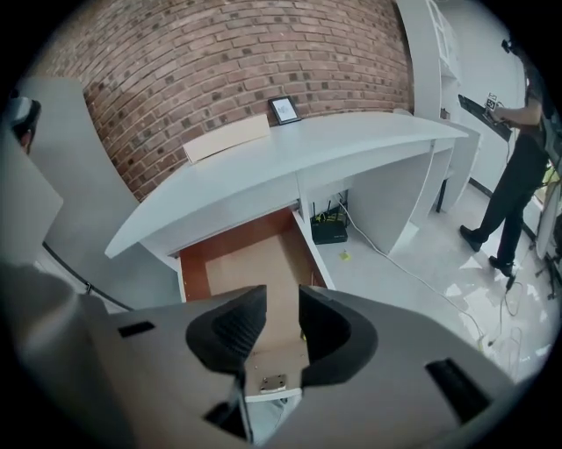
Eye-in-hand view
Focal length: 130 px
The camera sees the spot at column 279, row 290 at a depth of 29.4 cm.
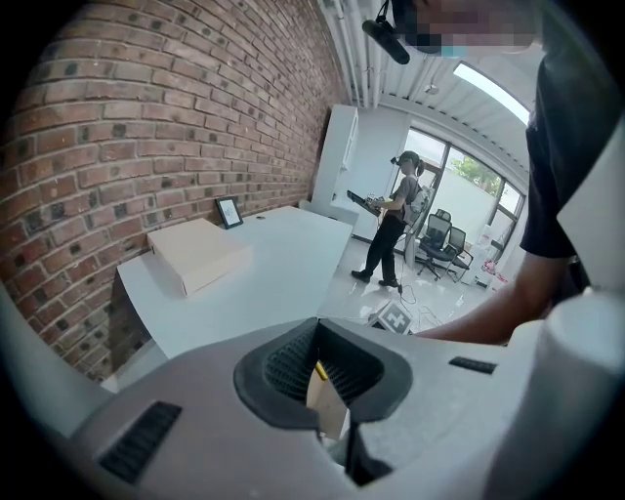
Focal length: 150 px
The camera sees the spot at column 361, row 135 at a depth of 228.9 cm.
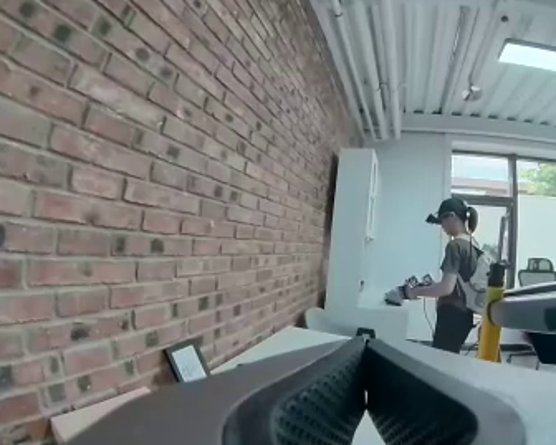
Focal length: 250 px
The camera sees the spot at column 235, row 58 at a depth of 80.0 cm.
